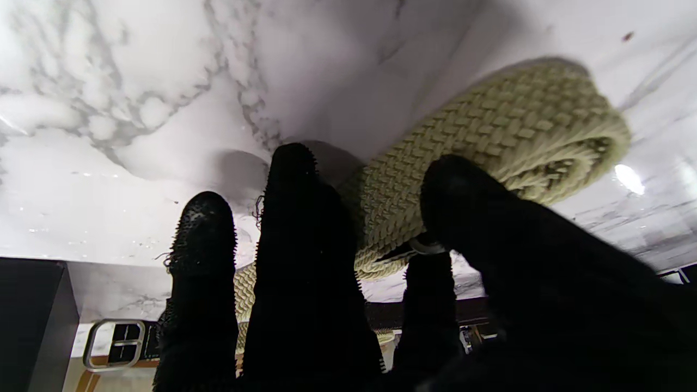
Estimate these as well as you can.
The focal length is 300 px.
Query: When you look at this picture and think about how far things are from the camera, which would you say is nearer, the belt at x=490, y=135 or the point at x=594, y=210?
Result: The belt at x=490, y=135.
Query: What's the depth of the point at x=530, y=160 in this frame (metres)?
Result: 0.094 m.
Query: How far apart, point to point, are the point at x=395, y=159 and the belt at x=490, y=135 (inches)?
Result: 1.3 in.
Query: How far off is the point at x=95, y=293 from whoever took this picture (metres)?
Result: 0.206 m.
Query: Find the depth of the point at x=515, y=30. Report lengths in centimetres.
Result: 8.6 cm.
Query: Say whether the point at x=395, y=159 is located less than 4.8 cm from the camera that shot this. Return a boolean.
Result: False
